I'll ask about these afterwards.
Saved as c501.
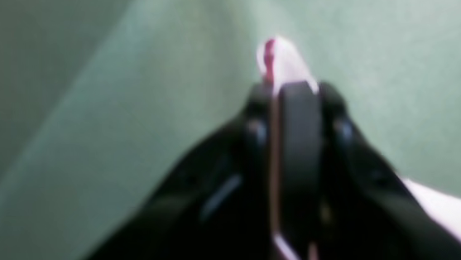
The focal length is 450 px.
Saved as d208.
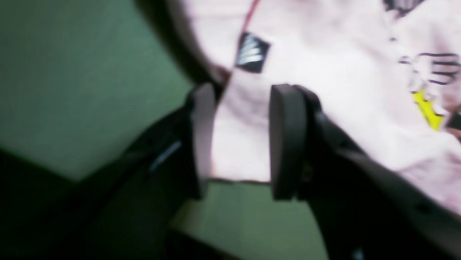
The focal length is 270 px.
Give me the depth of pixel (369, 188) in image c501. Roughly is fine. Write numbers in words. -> eighty-two millimetres
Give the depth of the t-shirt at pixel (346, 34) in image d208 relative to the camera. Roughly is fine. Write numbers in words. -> one hundred ninety-six millimetres
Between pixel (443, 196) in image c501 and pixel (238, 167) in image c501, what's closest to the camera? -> pixel (238, 167) in image c501
